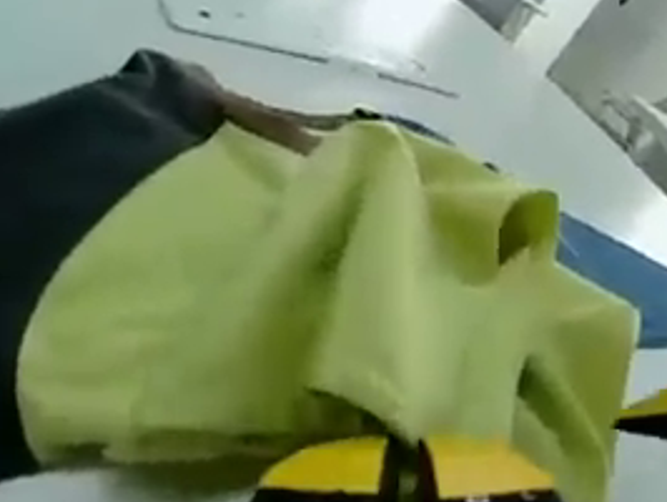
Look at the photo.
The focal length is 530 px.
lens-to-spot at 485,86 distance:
0.568 m
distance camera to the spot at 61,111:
0.183 m
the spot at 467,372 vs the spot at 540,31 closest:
the spot at 467,372
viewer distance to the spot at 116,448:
0.116 m
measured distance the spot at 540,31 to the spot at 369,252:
4.665 m
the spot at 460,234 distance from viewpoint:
0.186 m
